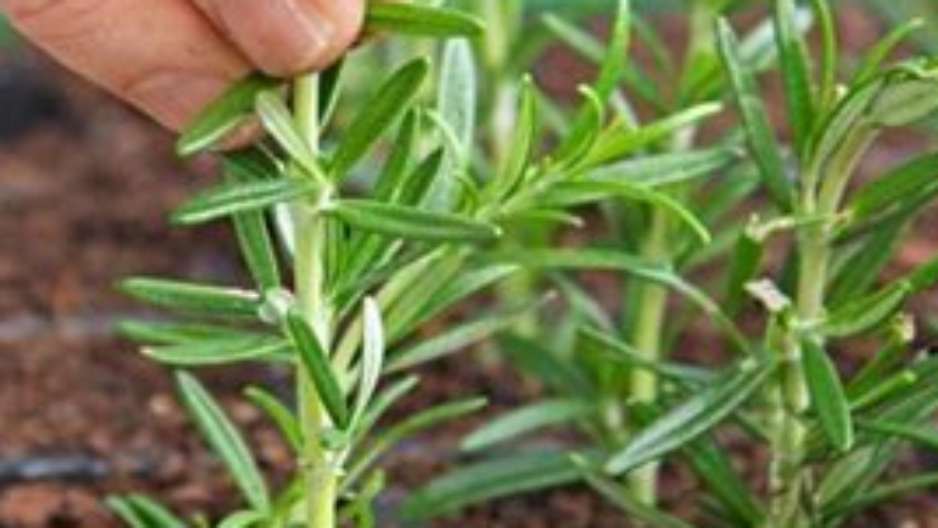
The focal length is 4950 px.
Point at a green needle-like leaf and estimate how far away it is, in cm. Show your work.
Pixel: (411, 222)
Edges: (334, 211), (502, 232)
Span in the image = sqrt((502 - 334)**2 + (232 - 211)**2) = 169 px
Physical span ~ 1.8 cm
Depth = focal length * physical span / span in the image = 4950 * 1.8 / 169 = 52.7 cm
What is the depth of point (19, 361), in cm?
72.0
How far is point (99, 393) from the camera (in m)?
0.705
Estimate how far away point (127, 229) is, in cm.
81.1
